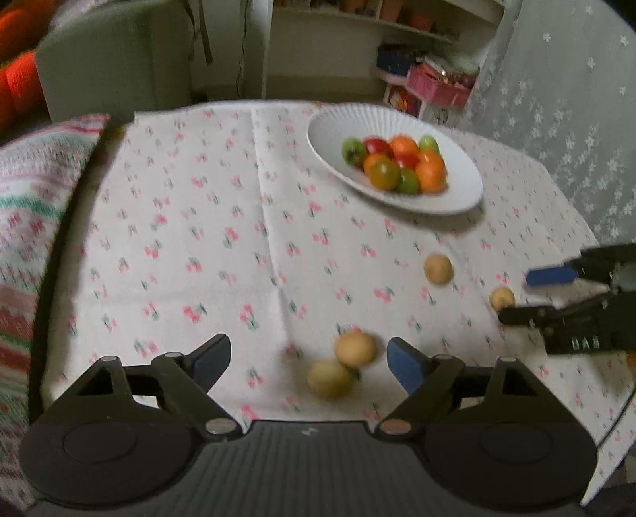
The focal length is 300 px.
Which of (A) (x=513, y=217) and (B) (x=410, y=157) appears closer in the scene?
(B) (x=410, y=157)

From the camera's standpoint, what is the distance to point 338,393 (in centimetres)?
17.4

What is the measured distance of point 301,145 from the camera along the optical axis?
34.5 cm

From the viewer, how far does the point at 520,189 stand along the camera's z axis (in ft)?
1.270

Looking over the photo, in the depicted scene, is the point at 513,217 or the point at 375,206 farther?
the point at 513,217

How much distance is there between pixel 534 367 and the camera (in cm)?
21.0

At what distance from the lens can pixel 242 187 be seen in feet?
0.956

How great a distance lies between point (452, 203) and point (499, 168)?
0.842 feet

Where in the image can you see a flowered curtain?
(576, 119)

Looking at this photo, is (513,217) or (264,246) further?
(513,217)

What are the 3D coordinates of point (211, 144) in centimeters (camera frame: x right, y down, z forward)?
(-12.2, -15.9, 33.2)

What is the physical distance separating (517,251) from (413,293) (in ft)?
0.590

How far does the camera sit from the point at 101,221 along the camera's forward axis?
244 millimetres

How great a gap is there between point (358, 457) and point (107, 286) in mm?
240

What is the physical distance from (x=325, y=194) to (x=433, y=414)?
260mm

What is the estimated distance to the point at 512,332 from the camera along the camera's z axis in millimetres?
230

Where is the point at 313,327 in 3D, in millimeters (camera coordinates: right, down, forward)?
(3, 41, 215)

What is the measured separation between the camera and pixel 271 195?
11.35 inches
